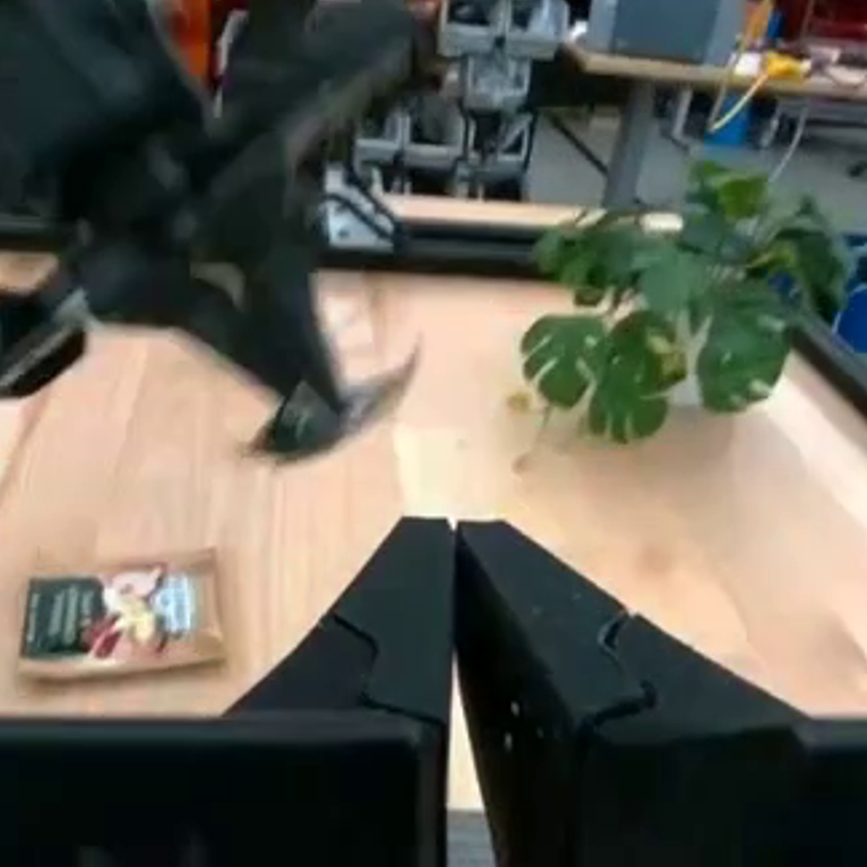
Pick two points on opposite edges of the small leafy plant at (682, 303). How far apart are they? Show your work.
Actual span ≈ 19.5 cm
Edge pixels: (524, 373), (835, 236)
Apparent span = √((835 − 524)² + (373 − 236)²) = 340 px
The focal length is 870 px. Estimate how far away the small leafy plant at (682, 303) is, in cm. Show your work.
Distance = focal length × actual span / apparent span = 870 × 19.5 / 340 = 49.9 cm
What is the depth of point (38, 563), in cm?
36.3
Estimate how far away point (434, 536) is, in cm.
9.5
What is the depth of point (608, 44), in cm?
210.7
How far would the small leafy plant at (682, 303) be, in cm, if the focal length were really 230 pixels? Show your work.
Distance = focal length × actual span / apparent span = 230 × 19.5 / 340 = 13.2 cm
